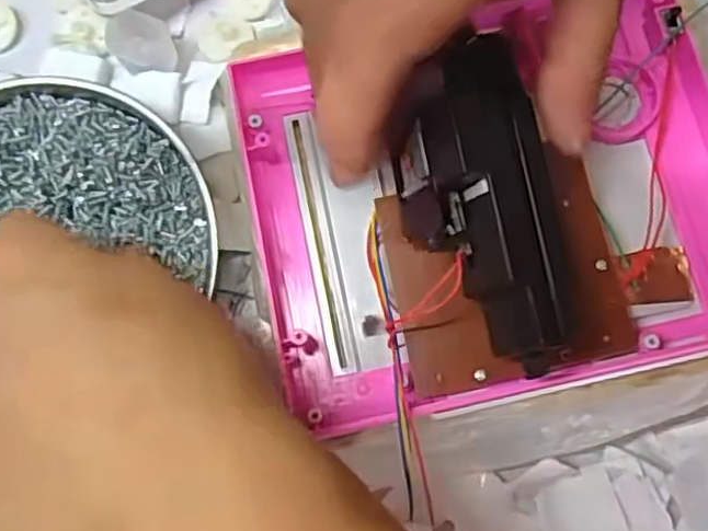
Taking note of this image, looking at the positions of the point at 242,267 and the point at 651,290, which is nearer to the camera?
the point at 651,290

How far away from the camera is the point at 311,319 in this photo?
9.36 inches

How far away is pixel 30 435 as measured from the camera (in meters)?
0.164

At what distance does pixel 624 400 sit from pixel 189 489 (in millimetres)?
137

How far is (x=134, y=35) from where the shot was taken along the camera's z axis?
0.931 ft

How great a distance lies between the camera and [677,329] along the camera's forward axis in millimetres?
227

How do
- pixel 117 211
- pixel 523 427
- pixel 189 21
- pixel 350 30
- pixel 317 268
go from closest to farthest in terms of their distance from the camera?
pixel 350 30, pixel 523 427, pixel 317 268, pixel 117 211, pixel 189 21

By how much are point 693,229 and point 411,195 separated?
3.93 inches

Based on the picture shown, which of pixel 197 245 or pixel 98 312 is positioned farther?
pixel 197 245

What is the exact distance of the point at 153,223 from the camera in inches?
10.55

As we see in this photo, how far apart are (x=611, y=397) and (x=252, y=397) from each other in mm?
118

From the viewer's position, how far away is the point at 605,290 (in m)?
0.222

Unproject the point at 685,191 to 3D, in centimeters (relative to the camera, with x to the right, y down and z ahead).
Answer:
(11.5, -2.6, 23.2)

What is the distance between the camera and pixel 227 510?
0.488 ft

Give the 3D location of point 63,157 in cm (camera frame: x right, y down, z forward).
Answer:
(-10.9, -4.1, 26.6)

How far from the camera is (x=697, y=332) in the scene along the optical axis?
0.226 meters

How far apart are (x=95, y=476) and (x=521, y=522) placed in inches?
5.79

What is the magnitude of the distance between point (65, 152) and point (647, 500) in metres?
0.245

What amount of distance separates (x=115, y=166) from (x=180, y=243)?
3.8 centimetres

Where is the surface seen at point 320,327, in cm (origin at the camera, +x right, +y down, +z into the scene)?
(-1.1, 2.1, 23.7)

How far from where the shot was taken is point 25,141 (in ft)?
0.892

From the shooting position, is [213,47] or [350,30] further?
[213,47]

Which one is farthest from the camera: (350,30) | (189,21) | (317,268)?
(189,21)
